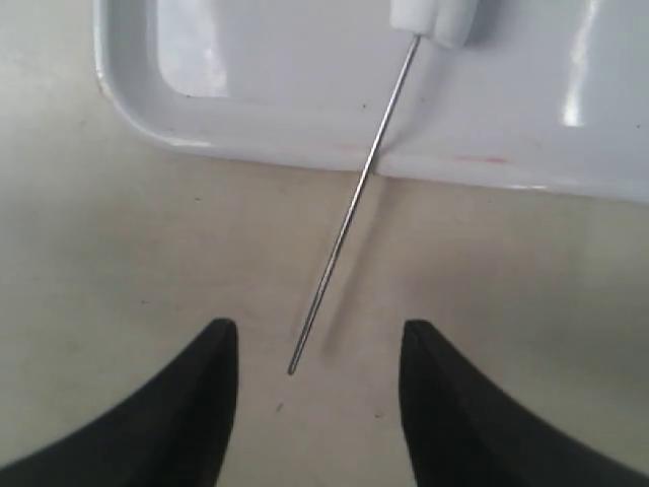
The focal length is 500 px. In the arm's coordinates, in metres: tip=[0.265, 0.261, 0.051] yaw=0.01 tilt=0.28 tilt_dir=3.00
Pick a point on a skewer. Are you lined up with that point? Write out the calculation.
Skewer: pixel (343, 233)
Going straight down, the gripper lands at: (367, 260)
Gap right in the image ≈ -0.009 m
Gap up in the image ≈ 0.009 m
Image right, in the arm's axes = (cos(yaw), sin(yaw)) = (cos(0.01), sin(0.01)) = (1.000, 0.010)
Image up, in the arm's axes = (-sin(yaw), cos(yaw)) = (-0.010, 1.000)
Move = gap right · image right + gap up · image up = -0.009 · (1.000, 0.010) + 0.009 · (-0.010, 1.000) = (-0.009, 0.009) m
New position = tip + move = (0.265, 0.261) + (-0.009, 0.009) = (0.256, 0.270) m
Distance to move = √((-0.009)² + 0.009²) = 0.013 m
Lined up (within 0.02 m)? 0.013 < 0.02, so yes
